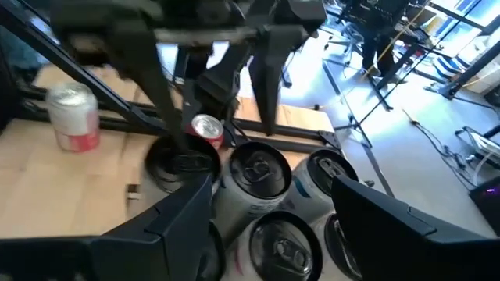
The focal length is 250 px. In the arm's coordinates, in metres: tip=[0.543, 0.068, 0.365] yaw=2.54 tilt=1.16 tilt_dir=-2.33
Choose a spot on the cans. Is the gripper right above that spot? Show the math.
Cans: pixel (258, 172)
Where the gripper would land: below the image
Error right in the image ≈ 0.015 m
Error up in the image ≈ 0.055 m
Image right, in the arm's axes = (cos(yaw), sin(yaw)) = (cos(2.54), sin(2.54)) = (-0.824, 0.566)
Image up, in the arm's axes = (-sin(yaw), cos(yaw)) = (-0.566, -0.824)
Move = error right * image right + error up * image up = 0.015 * (-0.824, 0.566) + 0.055 * (-0.566, -0.824) = (-0.043, -0.037) m
Target = tip + move = (0.543, 0.068) + (-0.043, -0.037) = (0.500, 0.031) m
Distance to move = sqrt((-0.043)^2 + (-0.037)^2) = 0.057 m
Lined up (within 0.02 m)? 0.057 >= 0.02, so no
